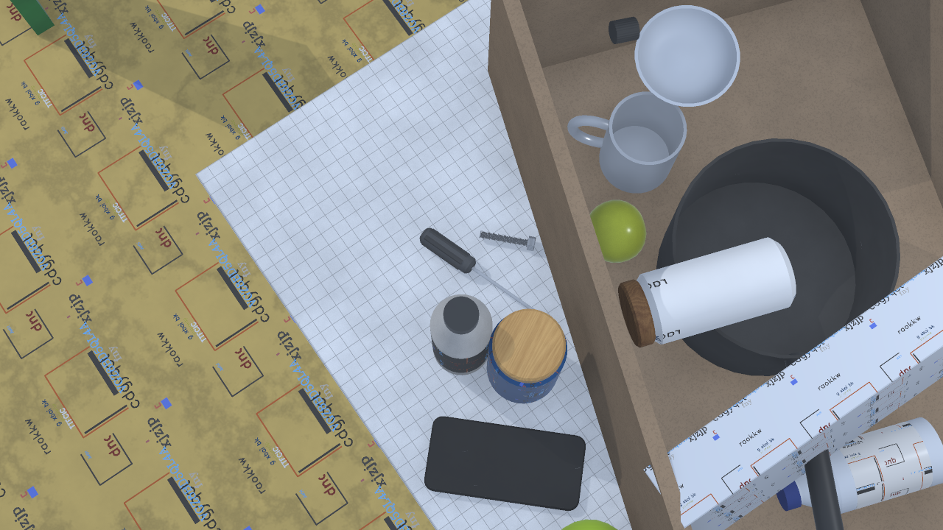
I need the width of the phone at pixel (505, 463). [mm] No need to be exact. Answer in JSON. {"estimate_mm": 69}
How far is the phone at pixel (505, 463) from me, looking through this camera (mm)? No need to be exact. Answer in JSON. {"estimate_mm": 1176}
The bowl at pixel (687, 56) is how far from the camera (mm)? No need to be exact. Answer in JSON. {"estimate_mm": 1187}
